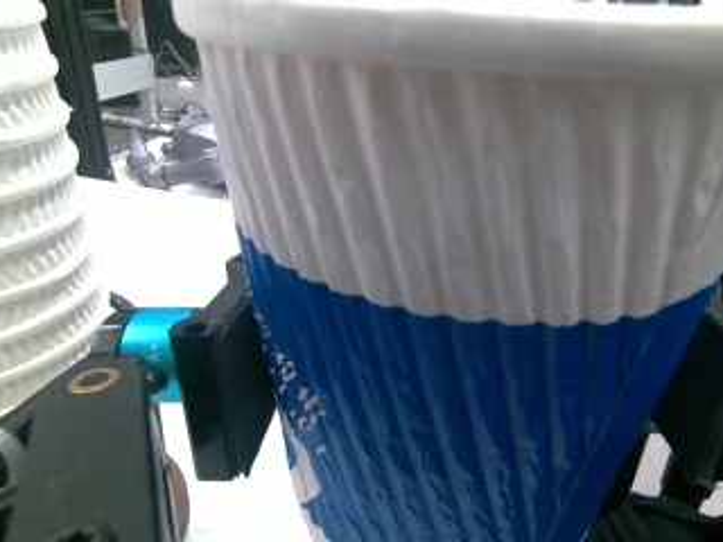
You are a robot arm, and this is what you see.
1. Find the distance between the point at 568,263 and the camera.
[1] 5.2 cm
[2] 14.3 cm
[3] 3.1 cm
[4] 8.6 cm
[1] 5.2 cm
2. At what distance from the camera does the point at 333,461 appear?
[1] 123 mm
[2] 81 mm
[2] 81 mm
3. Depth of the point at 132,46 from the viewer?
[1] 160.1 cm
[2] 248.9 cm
[2] 248.9 cm
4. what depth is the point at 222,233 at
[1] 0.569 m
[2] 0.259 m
[1] 0.569 m
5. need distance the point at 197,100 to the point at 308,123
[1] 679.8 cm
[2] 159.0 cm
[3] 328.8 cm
[3] 328.8 cm
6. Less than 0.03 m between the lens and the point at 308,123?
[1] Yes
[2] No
[2] No
